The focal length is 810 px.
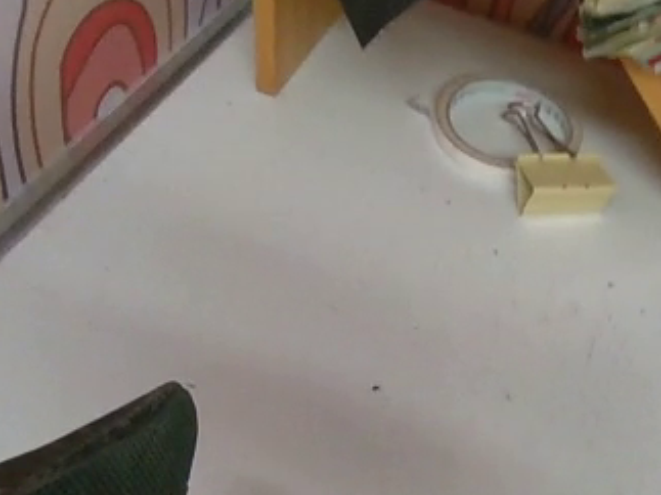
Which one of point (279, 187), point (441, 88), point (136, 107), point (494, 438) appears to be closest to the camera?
point (494, 438)

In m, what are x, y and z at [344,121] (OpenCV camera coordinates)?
(0.010, -0.074, 0.488)

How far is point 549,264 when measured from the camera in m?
0.421

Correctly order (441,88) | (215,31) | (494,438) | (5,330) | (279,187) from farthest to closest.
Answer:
(215,31) > (441,88) > (279,187) > (5,330) > (494,438)

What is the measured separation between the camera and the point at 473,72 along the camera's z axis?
0.524 m

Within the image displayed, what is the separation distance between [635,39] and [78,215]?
0.274m

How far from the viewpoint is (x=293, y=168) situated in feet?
1.494

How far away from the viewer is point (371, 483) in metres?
0.328

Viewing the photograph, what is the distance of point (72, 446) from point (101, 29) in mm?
438

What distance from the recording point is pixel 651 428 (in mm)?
355

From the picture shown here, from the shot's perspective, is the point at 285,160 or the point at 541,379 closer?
the point at 541,379

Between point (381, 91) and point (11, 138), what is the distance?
0.695ft

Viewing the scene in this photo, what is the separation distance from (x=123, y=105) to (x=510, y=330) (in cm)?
30.5

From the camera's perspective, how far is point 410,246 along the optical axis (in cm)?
42.2

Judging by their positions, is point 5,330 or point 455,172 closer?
point 5,330

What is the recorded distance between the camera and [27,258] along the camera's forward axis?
398 mm

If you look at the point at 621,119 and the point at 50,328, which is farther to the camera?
the point at 621,119

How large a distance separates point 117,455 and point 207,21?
1.765 ft

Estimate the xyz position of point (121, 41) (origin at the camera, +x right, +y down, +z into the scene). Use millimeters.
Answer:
(-128, -128, 539)

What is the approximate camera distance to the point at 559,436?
13.72 inches

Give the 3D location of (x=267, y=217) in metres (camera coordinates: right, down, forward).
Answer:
(-0.031, -0.015, 0.428)

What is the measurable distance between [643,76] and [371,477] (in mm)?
235

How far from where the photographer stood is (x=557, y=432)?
0.350 metres
